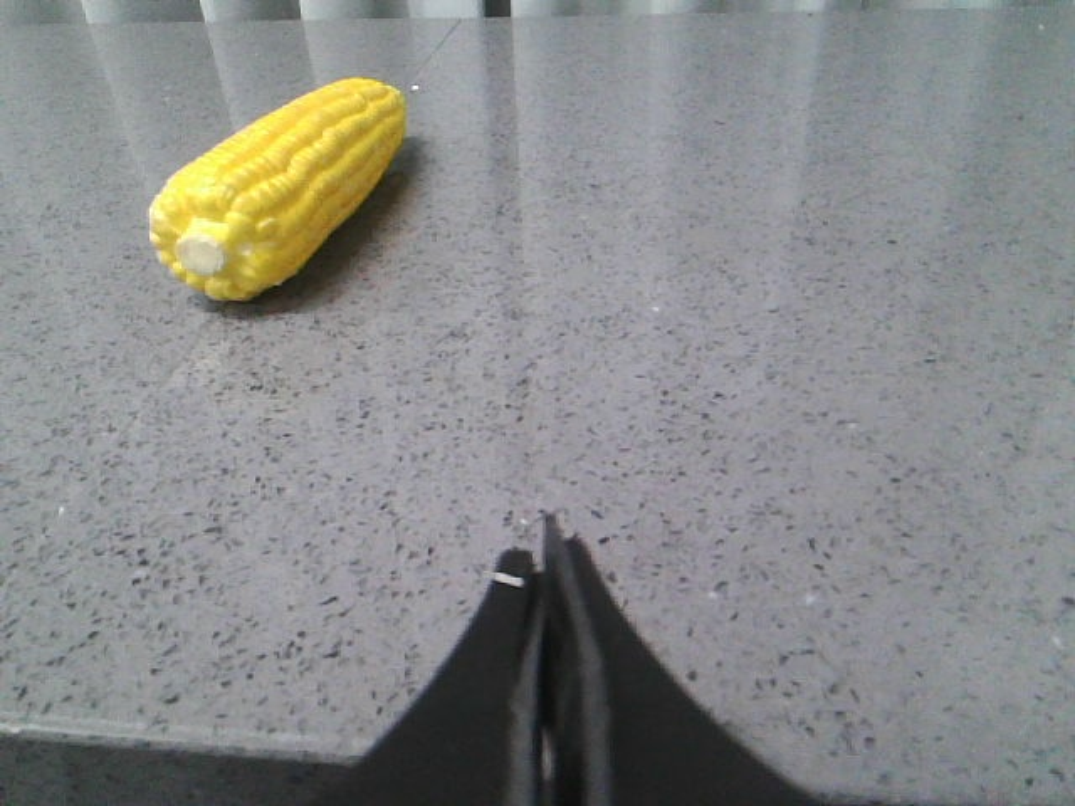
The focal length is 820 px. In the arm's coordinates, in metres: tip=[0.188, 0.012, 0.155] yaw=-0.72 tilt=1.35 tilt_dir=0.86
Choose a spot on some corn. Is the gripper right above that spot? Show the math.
Corn: at (244, 214)
Going straight down, the gripper lands at: (570, 797)
Offset right in the picture ~ -0.095 m
Offset up in the picture ~ 0.168 m
Picture right, in the arm's axes = (cos(yaw), sin(yaw)) = (cos(-0.72), sin(-0.72)) = (0.752, -0.659)
Picture up, in the arm's axes = (-sin(yaw), cos(yaw)) = (0.659, 0.752)
Move = offset right * picture right + offset up * picture up = -0.095 * (0.752, -0.659) + 0.168 * (0.659, 0.752) = (0.039, 0.189) m
Goal = tip + move = (0.188, 0.012) + (0.039, 0.189) = (0.227, 0.201) m
Length of the move = sqrt(0.039**2 + 0.189**2) = 0.193 m
Lined up (within 0.02 m)? 0.193 >= 0.02, so no
